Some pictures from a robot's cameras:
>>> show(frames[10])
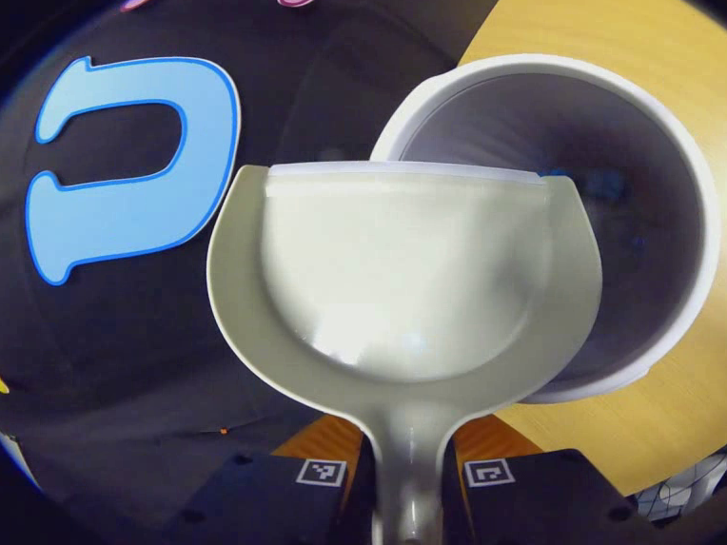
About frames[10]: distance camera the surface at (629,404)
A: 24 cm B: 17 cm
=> A
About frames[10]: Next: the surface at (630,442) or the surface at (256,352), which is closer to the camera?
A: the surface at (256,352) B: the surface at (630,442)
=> A
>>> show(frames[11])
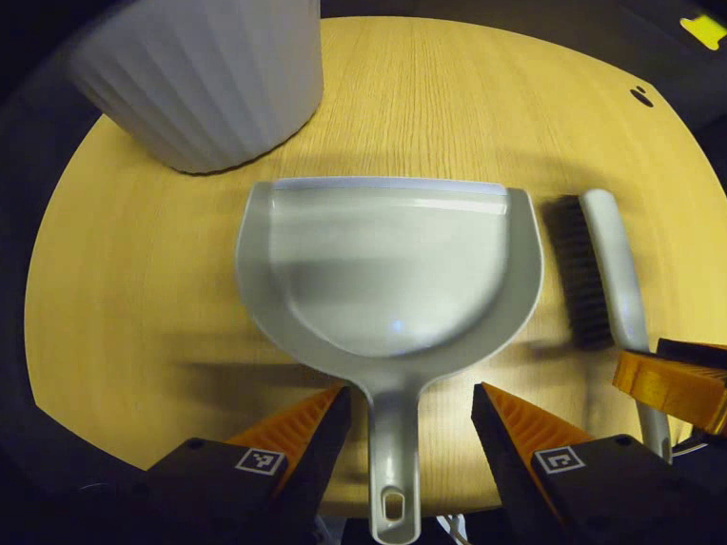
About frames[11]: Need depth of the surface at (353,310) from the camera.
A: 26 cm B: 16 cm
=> B
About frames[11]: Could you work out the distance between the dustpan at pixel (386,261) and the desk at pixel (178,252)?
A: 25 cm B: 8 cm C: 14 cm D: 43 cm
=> C
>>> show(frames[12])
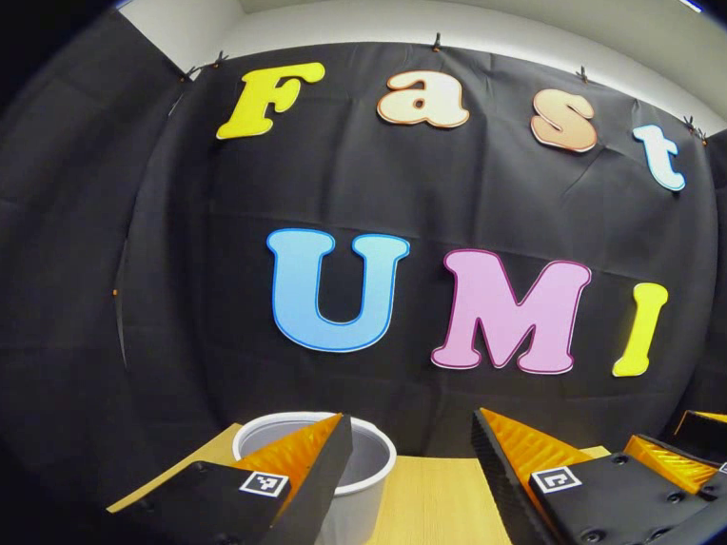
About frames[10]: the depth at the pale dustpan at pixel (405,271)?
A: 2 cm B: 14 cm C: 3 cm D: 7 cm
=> B
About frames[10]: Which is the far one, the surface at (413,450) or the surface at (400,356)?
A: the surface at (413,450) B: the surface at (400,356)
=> B
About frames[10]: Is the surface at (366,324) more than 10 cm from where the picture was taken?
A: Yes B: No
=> A
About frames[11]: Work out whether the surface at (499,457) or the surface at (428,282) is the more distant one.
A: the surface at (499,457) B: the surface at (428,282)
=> B
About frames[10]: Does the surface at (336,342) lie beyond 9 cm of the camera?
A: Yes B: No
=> A
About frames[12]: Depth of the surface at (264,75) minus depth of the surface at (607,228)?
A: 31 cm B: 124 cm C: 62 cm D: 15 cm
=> D
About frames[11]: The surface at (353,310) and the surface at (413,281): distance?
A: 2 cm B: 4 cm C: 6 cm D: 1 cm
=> B
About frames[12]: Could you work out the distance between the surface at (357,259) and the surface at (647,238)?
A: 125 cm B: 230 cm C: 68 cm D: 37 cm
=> C
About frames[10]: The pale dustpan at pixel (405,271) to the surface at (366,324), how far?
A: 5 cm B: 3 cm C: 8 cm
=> B
